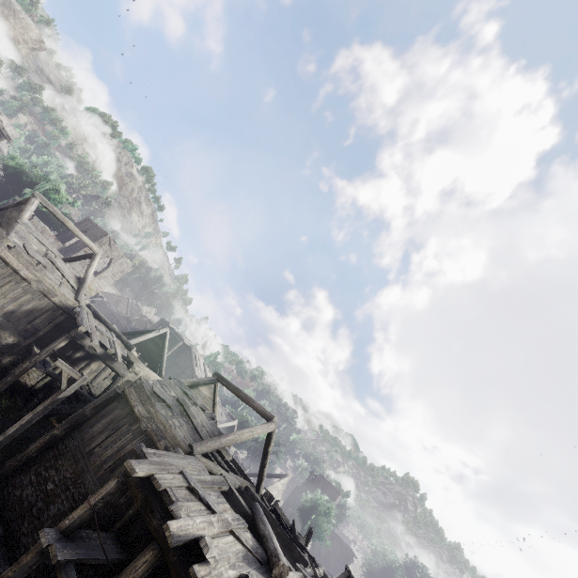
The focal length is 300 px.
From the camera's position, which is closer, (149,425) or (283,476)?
(149,425)

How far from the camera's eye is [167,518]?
24.8 ft

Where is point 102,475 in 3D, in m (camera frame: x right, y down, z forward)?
(-6.78, 6.76, 10.79)

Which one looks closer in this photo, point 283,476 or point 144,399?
point 144,399

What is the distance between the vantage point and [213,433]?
12.7 m

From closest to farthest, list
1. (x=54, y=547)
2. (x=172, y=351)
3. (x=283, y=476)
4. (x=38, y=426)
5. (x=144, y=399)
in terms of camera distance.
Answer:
(x=54, y=547) < (x=144, y=399) < (x=38, y=426) < (x=283, y=476) < (x=172, y=351)

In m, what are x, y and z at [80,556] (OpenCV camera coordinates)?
(-5.35, 6.85, 7.59)

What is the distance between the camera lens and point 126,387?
1319 cm

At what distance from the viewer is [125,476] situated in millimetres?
8452

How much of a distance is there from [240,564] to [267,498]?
974 centimetres

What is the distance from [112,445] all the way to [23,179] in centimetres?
3800

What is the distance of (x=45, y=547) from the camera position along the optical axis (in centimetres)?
725

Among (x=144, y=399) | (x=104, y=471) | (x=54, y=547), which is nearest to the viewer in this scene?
(x=54, y=547)

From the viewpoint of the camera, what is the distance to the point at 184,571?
6.73m

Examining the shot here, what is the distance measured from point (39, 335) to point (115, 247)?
22447mm

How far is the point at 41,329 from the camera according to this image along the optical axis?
17004 mm

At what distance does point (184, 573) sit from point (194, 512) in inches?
45.4

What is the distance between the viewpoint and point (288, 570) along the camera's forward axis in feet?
25.3

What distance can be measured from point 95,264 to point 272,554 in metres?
20.3

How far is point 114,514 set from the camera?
9.88 meters

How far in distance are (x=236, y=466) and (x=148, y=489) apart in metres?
11.8

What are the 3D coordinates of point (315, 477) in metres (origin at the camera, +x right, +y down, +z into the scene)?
(4.40, 32.68, 51.87)

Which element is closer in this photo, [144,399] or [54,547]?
[54,547]
